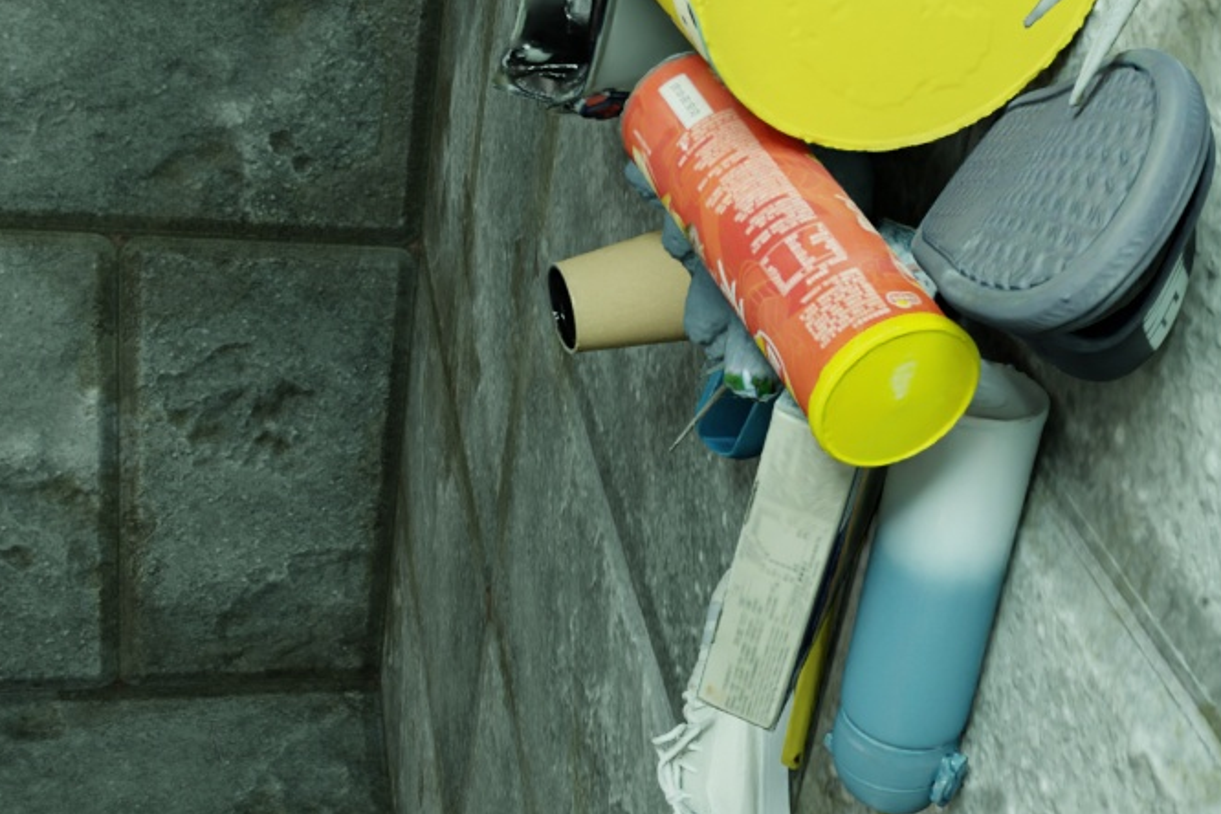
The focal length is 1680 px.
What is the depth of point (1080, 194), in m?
0.591
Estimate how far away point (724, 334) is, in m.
0.921
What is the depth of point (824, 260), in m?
0.675
